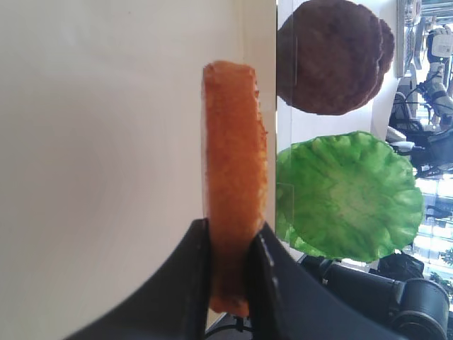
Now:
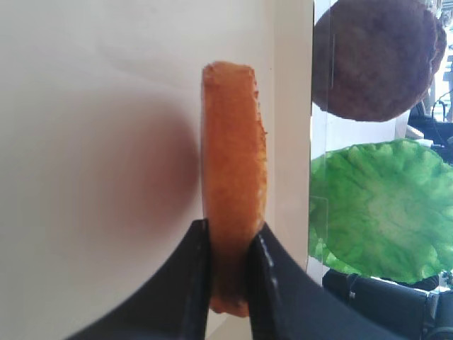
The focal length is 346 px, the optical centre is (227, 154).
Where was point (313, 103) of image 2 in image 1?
[279, 98]
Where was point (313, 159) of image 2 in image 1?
[281, 150]
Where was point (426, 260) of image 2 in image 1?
[381, 241]
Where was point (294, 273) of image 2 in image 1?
on the gripper
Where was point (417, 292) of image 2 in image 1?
[385, 280]
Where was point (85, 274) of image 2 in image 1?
[65, 236]
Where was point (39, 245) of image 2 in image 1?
[25, 208]
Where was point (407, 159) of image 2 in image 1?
[363, 149]
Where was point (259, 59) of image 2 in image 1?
[227, 57]
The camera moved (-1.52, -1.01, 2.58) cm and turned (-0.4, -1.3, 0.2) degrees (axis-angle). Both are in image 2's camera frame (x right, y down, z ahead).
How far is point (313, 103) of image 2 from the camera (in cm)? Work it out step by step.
Same point in image 1: (279, 98)
Lens distortion: small
Corrected for the turn = (279, 98) rotated by (0.4, 1.3, -0.2) degrees = (287, 95)
Parallax in x = 287 - 313 = -26 px
Pixels from centre = 287 - 227 = 60 px
Depth = (focal length * move right - pixels from centre * move ahead) / parallax = (346 * (-1.52) - 60 * 2.58) / (-26) = (-525.92 - 154.8) / (-26) = -680.72 / (-26) = 26.2 cm
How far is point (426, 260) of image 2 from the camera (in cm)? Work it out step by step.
Same point in image 1: (381, 241)
Lens distortion: small
Corrected for the turn = (381, 241) rotated by (0.4, 1.3, -0.2) degrees = (391, 239)
Parallax in x = 391 - 426 = -35 px
Pixels from centre = 391 - 227 = 164 px
Depth = (focal length * move right - pixels from centre * move ahead) / parallax = (346 * (-1.52) - 164 * 2.58) / (-35) = (-525.92 - 423.12) / (-35) = -949.04 / (-35) = 27.1 cm
